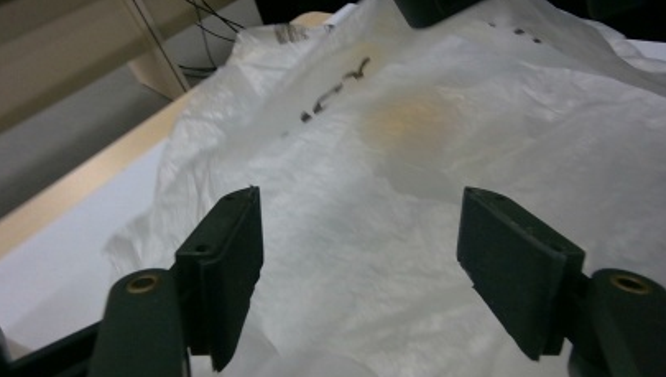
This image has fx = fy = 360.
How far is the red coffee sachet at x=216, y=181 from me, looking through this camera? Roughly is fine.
No red coffee sachet visible.
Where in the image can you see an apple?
Not in the image.
